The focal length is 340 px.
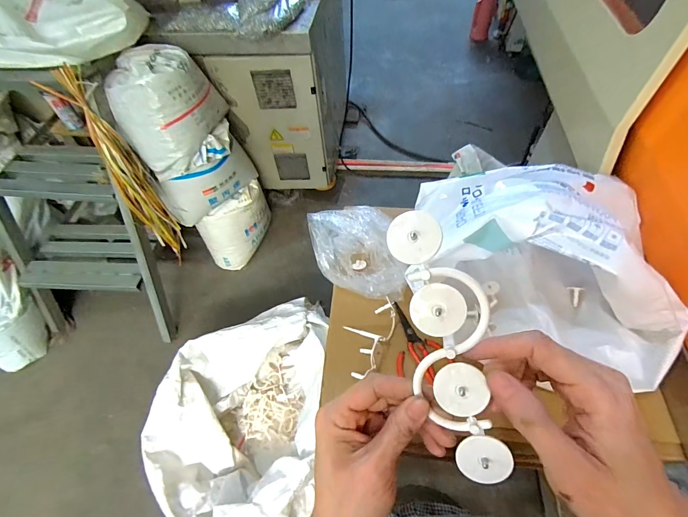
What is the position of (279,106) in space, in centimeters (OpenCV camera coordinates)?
(-24.3, -57.1, 128.9)

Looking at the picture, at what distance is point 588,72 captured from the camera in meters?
0.677

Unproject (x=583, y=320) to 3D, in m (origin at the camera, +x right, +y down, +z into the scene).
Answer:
(0.438, 0.114, 0.626)

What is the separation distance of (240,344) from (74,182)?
0.890 metres

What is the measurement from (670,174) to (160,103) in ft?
3.947

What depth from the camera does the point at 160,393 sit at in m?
1.130

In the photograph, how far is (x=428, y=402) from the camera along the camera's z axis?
0.749 ft

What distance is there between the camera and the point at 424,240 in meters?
0.218

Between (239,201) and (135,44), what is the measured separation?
0.566 meters

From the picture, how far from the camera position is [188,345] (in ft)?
3.807

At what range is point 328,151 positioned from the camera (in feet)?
5.031

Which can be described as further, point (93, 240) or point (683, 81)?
point (93, 240)

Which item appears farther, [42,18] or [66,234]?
[66,234]

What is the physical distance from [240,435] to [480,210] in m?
1.097

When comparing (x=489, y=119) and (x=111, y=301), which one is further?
(x=489, y=119)

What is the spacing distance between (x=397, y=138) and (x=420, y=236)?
188.7 cm

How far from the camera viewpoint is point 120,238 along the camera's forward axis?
62.90 inches

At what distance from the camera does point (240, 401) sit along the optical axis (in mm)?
1218

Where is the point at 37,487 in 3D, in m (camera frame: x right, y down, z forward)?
(-0.919, 0.684, 1.027)

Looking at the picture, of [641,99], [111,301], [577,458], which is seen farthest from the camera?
[111,301]

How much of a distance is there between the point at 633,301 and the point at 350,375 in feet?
1.402

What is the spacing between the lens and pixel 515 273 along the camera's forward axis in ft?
2.154

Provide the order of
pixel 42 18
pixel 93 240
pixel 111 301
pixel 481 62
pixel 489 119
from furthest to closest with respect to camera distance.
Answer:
1. pixel 481 62
2. pixel 489 119
3. pixel 93 240
4. pixel 111 301
5. pixel 42 18
